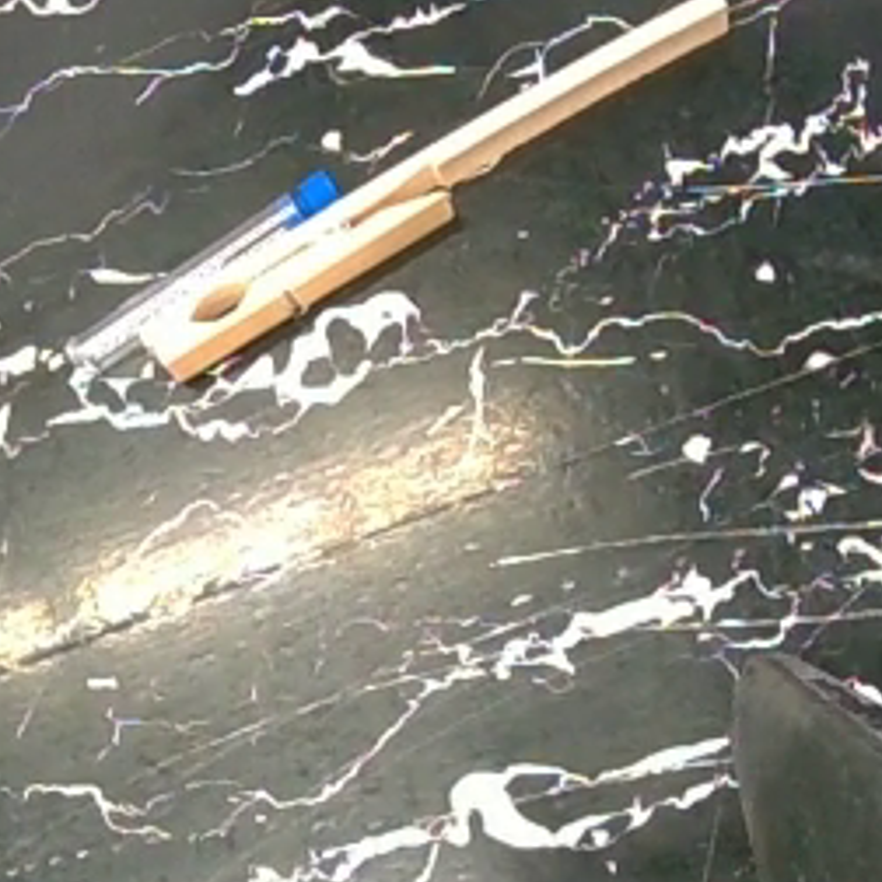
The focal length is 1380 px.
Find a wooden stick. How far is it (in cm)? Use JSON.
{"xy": [400, 204], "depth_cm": 36.6}
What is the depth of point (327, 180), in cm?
37.3
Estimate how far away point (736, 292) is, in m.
0.345
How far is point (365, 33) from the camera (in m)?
0.393
